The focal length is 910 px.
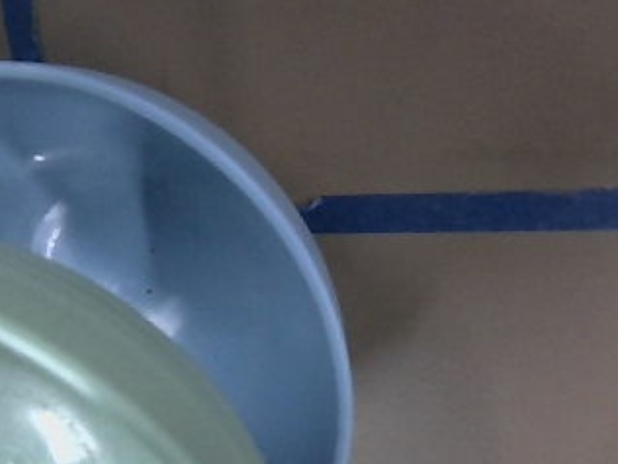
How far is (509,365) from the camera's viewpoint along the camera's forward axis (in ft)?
0.754

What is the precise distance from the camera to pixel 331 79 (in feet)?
0.701

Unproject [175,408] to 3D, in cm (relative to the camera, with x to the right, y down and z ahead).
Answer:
(-1.9, 2.5, 12.5)

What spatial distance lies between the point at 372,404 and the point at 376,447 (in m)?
0.013

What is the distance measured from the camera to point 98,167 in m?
0.223

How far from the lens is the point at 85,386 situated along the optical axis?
0.380 feet

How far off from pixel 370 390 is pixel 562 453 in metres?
0.050

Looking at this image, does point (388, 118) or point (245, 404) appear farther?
point (245, 404)

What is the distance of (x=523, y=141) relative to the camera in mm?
211

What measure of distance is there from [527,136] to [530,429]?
76 millimetres

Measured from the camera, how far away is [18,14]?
0.221 meters

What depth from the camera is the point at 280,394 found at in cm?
23.2

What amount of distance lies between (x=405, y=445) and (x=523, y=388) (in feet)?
0.113

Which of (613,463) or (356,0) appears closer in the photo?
(356,0)

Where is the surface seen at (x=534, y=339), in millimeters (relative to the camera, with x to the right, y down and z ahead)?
(55, 26, 227)

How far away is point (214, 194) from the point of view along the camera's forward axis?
0.223 m

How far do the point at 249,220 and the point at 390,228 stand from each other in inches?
1.35

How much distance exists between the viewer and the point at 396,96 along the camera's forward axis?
0.212 meters

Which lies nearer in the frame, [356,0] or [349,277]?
[356,0]

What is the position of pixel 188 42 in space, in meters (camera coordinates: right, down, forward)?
(-0.029, -0.045, 0.216)

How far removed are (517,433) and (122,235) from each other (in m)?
0.113
